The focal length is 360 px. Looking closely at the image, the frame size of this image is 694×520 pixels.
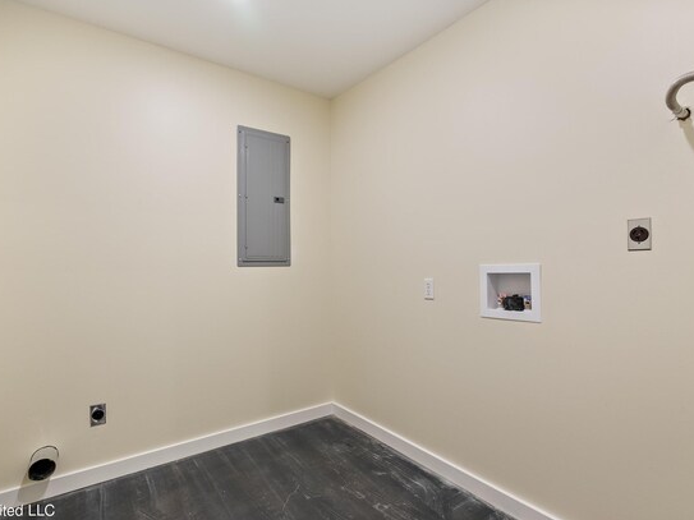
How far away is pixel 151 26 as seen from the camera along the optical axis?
207 centimetres

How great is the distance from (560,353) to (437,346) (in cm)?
68

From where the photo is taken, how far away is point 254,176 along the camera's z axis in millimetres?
2605

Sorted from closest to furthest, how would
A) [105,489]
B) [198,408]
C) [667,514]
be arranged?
[667,514], [105,489], [198,408]

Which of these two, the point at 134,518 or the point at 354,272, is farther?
the point at 354,272

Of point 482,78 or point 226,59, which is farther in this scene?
point 226,59

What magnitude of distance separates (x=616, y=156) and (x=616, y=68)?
0.34 metres

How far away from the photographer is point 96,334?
204cm

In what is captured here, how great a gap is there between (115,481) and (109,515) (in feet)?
1.04

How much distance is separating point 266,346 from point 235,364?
0.25m

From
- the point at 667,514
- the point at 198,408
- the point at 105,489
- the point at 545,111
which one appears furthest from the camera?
the point at 198,408

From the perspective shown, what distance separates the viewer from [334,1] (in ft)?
6.15

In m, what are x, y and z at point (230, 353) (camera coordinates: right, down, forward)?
(-0.79, 0.64, 2.48)

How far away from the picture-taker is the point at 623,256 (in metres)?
1.38

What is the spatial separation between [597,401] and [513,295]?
55cm

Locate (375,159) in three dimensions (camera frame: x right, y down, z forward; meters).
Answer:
(0.20, -0.71, 2.57)

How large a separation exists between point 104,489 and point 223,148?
2.10 m

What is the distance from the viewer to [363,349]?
8.77 ft

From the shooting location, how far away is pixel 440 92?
2106mm

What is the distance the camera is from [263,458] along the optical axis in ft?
7.43

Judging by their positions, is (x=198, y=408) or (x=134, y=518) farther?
(x=198, y=408)

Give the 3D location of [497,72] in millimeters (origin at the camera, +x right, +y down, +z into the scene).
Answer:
(756, -941, 1820)

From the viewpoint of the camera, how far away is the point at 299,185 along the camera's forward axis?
284cm
